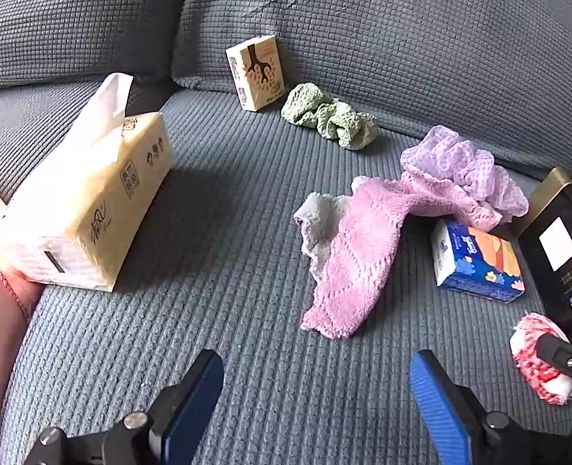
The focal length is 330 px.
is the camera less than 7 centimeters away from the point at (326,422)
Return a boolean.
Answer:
False
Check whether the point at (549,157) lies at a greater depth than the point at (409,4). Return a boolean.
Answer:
True
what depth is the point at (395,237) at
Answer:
17.4 centimeters.
